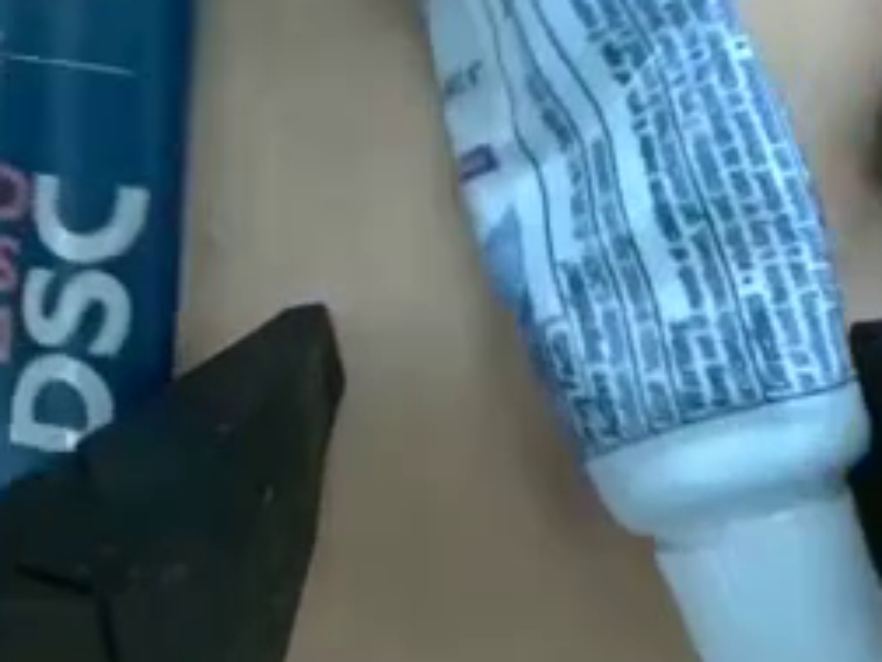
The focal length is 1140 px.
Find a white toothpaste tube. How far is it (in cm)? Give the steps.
Pixel: (642, 190)
Edge pixels: (484, 244), (794, 146)
Span in the image = √((794 − 484)² + (244 − 146)²) = 325 px
Physical span ≈ 2.6 cm
Depth = focal length × physical span ÷ span in the image = 1140 × 2.6 ÷ 325 = 9.1 cm
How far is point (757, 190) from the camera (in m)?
0.086
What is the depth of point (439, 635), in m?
0.103
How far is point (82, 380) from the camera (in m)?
0.092
